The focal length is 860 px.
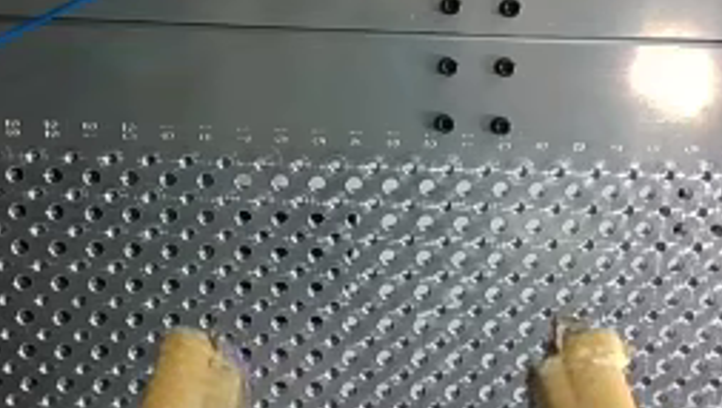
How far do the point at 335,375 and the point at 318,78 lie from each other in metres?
0.166

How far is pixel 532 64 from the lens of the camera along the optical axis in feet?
1.456

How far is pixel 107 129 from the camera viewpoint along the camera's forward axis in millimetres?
445

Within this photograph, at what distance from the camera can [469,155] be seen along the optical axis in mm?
453

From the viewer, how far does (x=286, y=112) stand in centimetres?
44.6

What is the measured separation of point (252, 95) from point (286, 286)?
0.349 feet

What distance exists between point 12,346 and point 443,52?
0.284 meters

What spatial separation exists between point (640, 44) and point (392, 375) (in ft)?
0.729

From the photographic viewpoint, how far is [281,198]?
1.497 feet

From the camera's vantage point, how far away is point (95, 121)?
1.457 feet

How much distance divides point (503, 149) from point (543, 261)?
0.066 metres

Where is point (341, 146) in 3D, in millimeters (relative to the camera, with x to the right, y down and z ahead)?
(-10, -30, 451)

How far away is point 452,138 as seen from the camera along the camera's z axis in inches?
17.73

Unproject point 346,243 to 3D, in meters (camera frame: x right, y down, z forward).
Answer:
(-0.008, 0.022, 0.462)

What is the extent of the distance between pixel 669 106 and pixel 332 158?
17.8 cm

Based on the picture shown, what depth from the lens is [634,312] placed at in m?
0.473

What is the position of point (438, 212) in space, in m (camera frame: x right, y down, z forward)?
(0.041, 0.005, 0.459)

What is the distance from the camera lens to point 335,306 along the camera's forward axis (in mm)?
474
